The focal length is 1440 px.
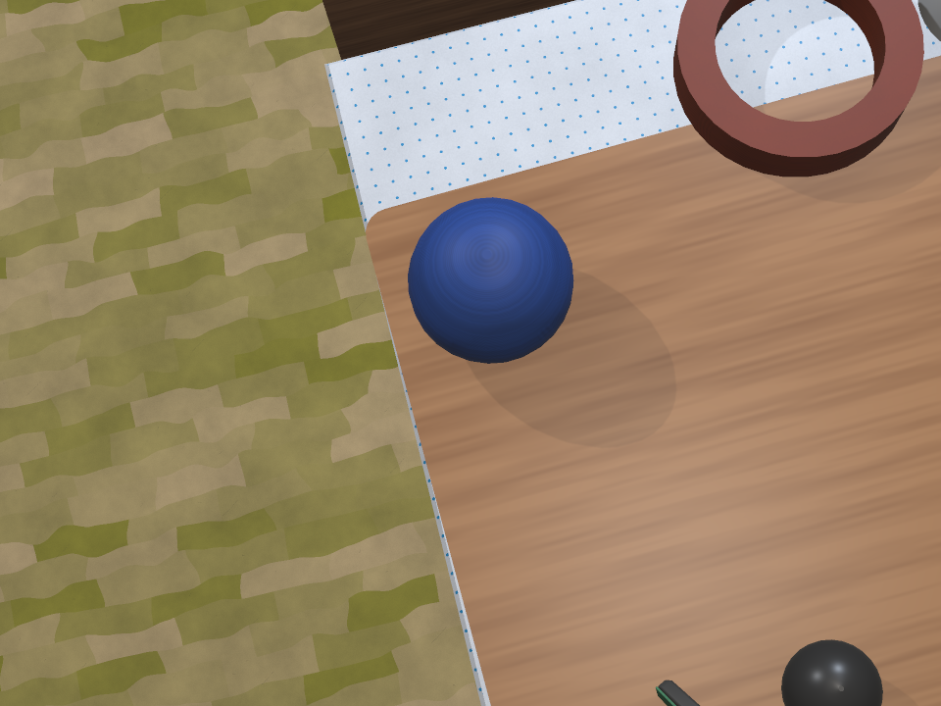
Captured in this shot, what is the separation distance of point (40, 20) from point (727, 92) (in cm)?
123.7

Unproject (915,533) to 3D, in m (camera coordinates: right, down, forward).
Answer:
(0.190, 0.077, 0.614)

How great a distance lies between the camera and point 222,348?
5.144 ft

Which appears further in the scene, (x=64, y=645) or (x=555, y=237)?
(x=64, y=645)

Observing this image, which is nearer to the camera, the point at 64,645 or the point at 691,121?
the point at 691,121

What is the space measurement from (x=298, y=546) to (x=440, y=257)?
966mm

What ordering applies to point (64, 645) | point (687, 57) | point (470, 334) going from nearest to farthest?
point (470, 334) < point (687, 57) < point (64, 645)

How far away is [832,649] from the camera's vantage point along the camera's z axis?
57.3cm

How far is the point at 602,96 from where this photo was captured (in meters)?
0.68

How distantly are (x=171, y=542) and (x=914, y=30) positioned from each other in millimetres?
1069

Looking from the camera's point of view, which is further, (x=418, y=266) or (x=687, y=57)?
(x=687, y=57)

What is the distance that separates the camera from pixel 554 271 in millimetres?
592

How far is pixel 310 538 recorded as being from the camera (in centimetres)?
151.0

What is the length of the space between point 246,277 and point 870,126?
3.415ft

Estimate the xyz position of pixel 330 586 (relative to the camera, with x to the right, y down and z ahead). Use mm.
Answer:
(-145, 243, 1496)

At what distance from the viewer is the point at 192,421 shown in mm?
1549

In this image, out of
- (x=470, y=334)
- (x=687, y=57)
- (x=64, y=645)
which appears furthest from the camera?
(x=64, y=645)

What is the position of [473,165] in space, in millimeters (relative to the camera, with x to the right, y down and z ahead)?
(2, -87, 671)

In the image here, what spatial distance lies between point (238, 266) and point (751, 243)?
3.333 ft

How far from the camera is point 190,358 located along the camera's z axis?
1.57 metres

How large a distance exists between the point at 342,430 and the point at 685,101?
3.053 ft

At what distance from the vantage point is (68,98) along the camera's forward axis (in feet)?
5.43

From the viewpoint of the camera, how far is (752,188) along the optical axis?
65.7cm
